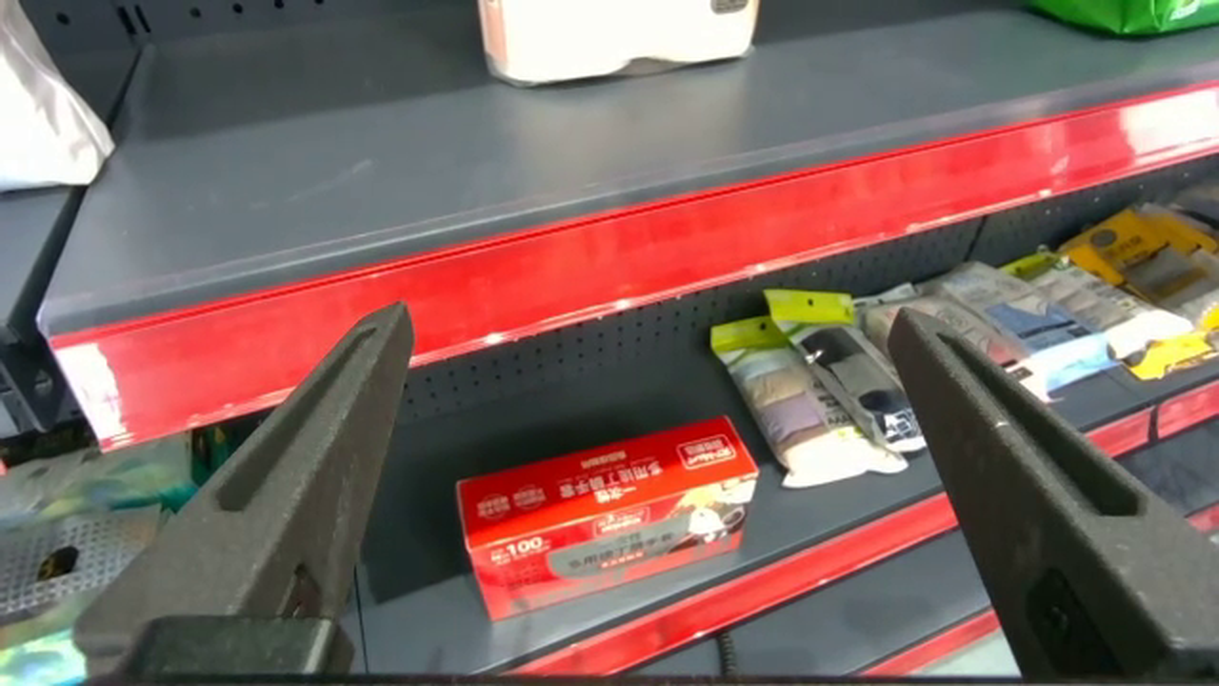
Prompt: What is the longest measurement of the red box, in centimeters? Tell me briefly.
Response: Around 24.3 centimetres, longest side.

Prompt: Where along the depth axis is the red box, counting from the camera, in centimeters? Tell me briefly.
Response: About 49.6 centimetres from the camera.

